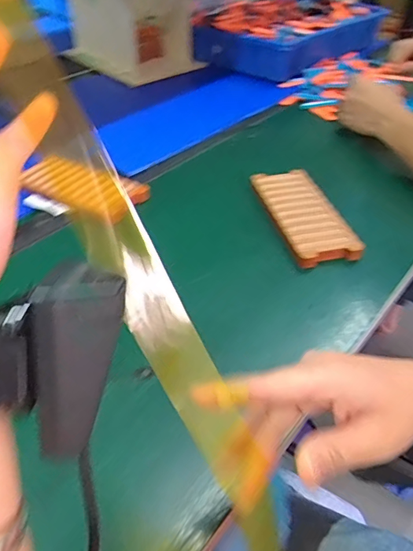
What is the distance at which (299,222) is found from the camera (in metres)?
0.523

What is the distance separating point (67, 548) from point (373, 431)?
0.962 ft

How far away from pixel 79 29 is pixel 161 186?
0.614 metres

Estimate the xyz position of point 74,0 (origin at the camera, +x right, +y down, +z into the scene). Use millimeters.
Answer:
(-286, -596, 937)

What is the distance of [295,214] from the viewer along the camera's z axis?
536mm

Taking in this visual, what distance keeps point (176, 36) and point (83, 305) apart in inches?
37.70

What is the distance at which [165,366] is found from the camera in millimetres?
252

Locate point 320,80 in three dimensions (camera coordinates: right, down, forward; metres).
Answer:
(0.233, -0.400, 0.887)

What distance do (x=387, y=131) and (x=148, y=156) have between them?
59.6 centimetres

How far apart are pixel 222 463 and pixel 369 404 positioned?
8.8 cm

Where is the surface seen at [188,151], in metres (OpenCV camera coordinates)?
(-0.032, -0.217, 0.765)

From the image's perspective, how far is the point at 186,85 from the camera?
94.4cm

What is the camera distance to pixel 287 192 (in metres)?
0.568

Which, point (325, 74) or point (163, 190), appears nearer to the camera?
point (163, 190)

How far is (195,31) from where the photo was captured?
0.959 metres

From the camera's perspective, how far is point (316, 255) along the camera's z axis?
1.559 ft

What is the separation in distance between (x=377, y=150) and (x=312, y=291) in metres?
0.345

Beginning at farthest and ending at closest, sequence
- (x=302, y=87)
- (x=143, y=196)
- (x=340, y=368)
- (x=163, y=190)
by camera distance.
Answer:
1. (x=302, y=87)
2. (x=163, y=190)
3. (x=143, y=196)
4. (x=340, y=368)

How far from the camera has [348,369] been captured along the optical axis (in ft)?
0.822

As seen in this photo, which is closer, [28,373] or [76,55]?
[28,373]

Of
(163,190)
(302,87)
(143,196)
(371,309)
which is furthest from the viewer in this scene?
(302,87)

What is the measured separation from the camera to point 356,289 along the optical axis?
0.455m

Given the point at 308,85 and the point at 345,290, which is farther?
the point at 308,85
